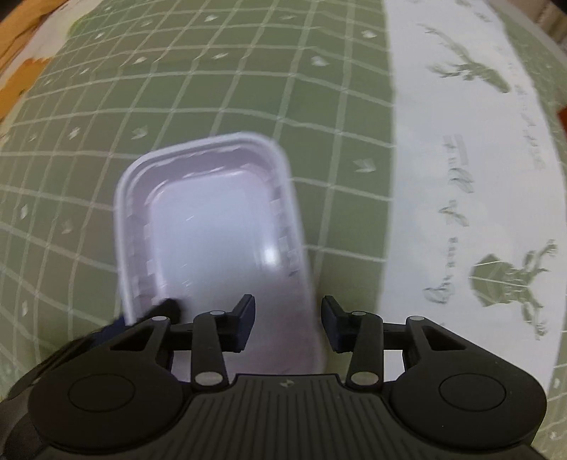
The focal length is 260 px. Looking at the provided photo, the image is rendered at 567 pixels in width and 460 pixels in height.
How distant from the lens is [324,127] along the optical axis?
0.660 ft

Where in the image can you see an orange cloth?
[14, 53]

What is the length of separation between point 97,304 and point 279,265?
0.15m

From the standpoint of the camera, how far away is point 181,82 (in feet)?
0.68

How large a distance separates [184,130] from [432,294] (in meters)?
0.24

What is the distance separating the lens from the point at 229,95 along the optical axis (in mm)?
204

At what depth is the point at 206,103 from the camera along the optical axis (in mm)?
201

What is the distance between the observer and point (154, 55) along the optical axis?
21.5 cm

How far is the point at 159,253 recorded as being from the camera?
0.578 feet

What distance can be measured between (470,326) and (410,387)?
7.47 inches

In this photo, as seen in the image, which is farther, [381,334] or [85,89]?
[85,89]

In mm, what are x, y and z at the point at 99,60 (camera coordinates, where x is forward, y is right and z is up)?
(217, -244, 231)

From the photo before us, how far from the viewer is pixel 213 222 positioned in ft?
0.60

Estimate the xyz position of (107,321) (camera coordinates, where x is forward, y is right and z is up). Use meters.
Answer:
(0.167, -0.143, -0.067)

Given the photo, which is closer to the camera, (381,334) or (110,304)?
(381,334)

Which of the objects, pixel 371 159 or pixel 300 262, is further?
pixel 371 159

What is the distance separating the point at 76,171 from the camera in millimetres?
188

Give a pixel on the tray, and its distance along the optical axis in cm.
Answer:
(209, 226), 18.1 cm

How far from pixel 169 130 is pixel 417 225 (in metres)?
0.22
